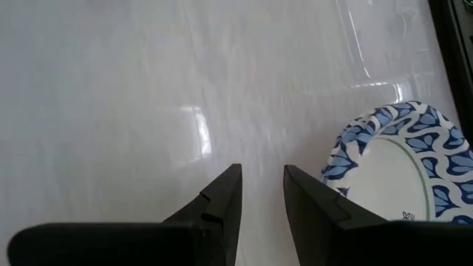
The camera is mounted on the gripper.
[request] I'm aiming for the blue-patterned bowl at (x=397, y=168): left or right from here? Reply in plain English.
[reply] To bring the tool in line with the blue-patterned bowl, nudge it right.
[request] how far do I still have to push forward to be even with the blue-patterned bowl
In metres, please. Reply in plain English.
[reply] Along where the gripper points, the separation between its tips and the blue-patterned bowl is 0.112 metres.
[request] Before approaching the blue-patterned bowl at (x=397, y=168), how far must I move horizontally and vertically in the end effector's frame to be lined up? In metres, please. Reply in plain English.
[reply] In the tool frame, pointing the fingers straight at the blue-patterned bowl at (x=397, y=168) calls for a shift of 0.148 metres right and 0.058 metres down.
